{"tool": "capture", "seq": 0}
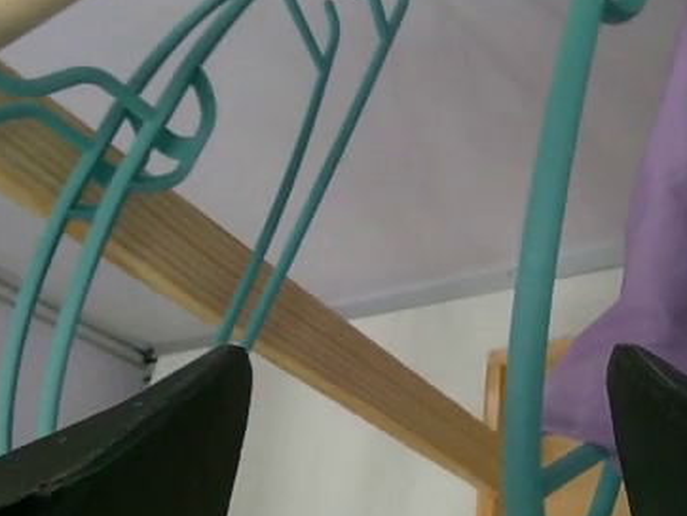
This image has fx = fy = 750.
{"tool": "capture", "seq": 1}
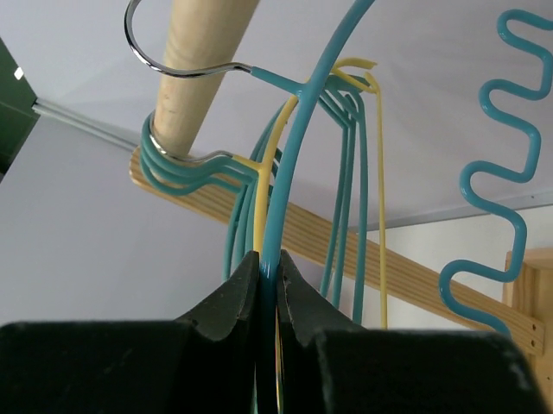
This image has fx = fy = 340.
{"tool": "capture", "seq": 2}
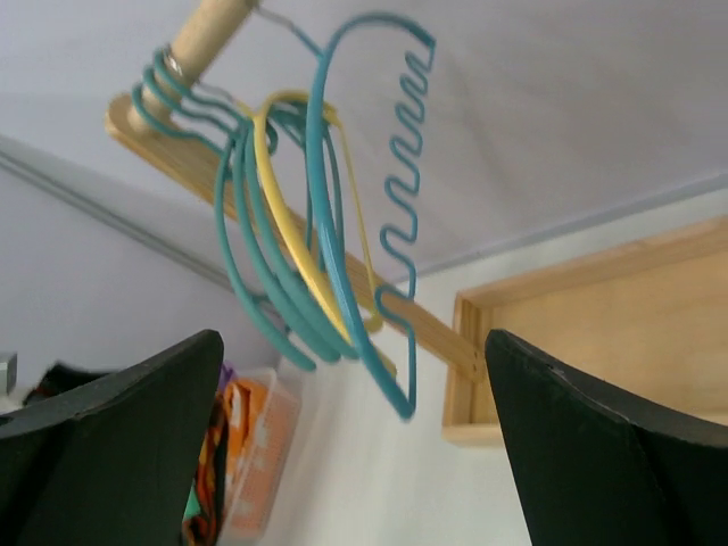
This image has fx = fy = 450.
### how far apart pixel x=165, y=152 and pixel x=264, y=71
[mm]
256mm

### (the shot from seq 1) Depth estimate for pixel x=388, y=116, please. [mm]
498mm

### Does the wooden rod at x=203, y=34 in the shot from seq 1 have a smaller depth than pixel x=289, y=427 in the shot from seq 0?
Yep

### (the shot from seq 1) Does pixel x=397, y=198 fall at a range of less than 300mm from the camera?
Nope

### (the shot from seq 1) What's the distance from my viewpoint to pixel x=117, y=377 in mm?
30mm

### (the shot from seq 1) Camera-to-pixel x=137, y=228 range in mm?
929mm

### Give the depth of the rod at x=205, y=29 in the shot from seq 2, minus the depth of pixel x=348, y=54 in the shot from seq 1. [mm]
-117mm

